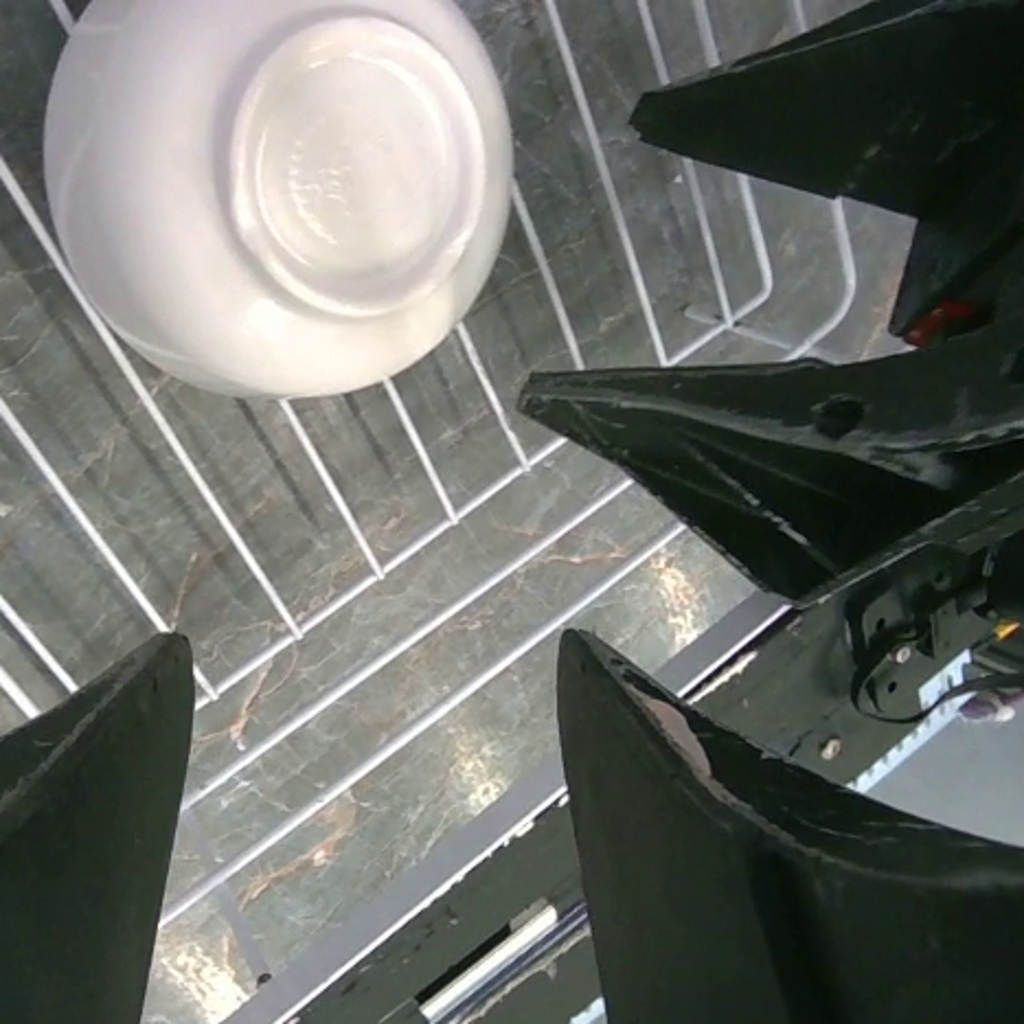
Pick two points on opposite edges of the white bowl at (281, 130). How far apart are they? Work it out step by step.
Physical size ≈ 9.9 cm
Edge pixels: (51, 198), (507, 198)
Apparent size = 507 - 51 = 456 px
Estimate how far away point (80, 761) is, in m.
0.093
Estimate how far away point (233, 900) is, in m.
0.331
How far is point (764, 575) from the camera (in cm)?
21.7
